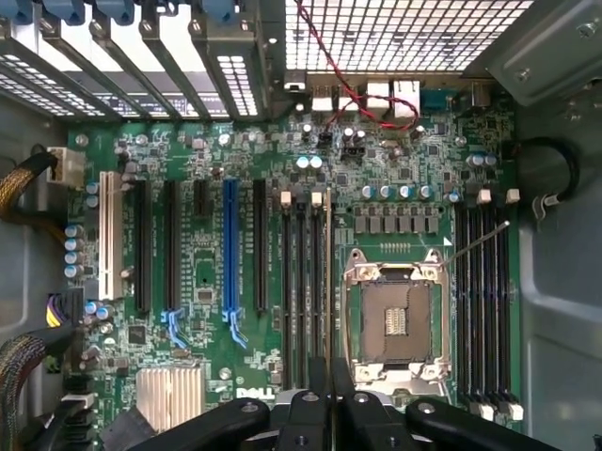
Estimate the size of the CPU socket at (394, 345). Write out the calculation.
True span ≈ 8.9 cm
Opposite edges: (394, 392), (396, 263)
Span in pixels = √((396 − 394)² + (392 − 263)²) = 129 px
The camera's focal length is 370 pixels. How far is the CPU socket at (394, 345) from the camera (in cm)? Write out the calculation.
Distance from the camera = focal length × true span / span in pixels = 370 × 8.9 / 129 = 25.5 cm
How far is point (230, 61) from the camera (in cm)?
17.6
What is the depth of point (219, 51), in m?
0.165
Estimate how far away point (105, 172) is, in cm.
24.8
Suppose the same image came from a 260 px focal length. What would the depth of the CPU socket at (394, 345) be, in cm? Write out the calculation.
Distance from the camera = focal length × true span / span in pixels = 260 × 8.9 / 129 = 17.9 cm
